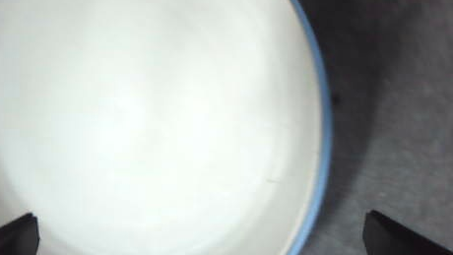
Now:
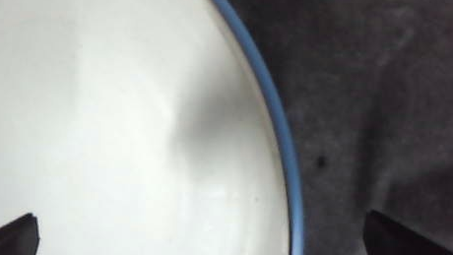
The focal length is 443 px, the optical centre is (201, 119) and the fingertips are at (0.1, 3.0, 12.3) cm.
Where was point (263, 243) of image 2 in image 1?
[293, 159]
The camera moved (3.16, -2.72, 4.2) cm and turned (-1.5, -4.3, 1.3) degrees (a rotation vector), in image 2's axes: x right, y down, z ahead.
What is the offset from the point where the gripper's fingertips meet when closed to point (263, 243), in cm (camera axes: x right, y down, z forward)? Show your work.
Same point in image 1: (293, 159)
Lens distortion: small
With the camera's turn undone = (293, 159) rotated by (1.5, 4.3, -1.3) degrees = (329, 145)
Parallax in y = 145 - 243 = -98 px
Pixels from centre = 145 - 119 = 26 px
Depth = (focal length * move down - pixels from centre * move ahead) / parallax = (443 * (-2.72) - 26 * 4.2) / (-98) = (-1204.96 - 109.2) / (-98) = -1314.16 / (-98) = 13.4 cm
Right of the camera = (x - centre x) * depth / focal length = (263 - 201) * 13.4 / 443 = 1.9 cm
Down from the camera = (y - centre y) * depth / focal length = (243 - 119) * 13.4 / 443 = 3.8 cm
From the fingertips = (right, down, depth) - fingertips = (1.9, 3.8, 13.4) - (0.1, 3.0, 12.3) = (1.8, 0.8, 1.1) cm
Between the fingers? maybe
